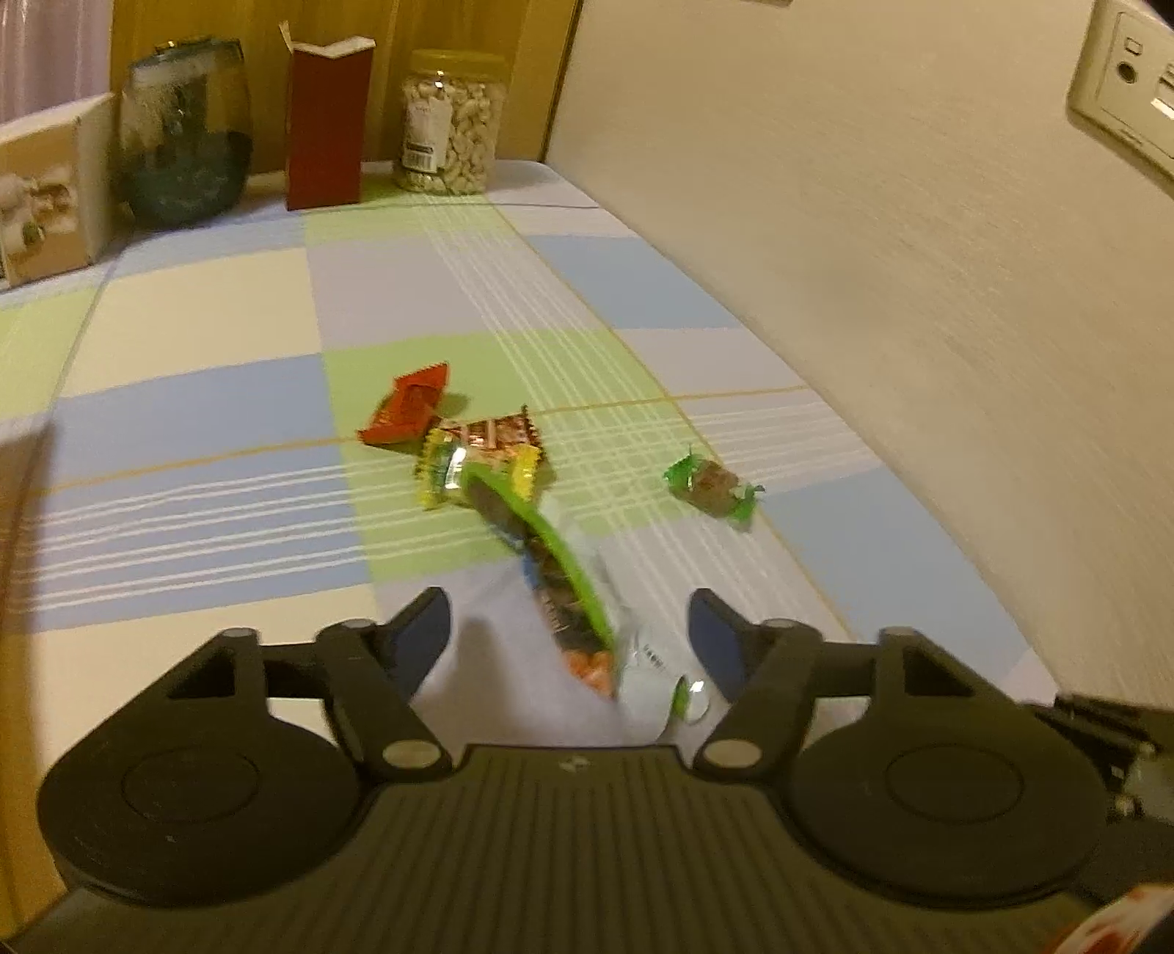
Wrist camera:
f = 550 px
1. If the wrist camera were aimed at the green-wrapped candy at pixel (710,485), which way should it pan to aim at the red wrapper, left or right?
left
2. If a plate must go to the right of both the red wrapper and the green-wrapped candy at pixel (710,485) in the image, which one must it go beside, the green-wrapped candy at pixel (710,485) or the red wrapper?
the green-wrapped candy
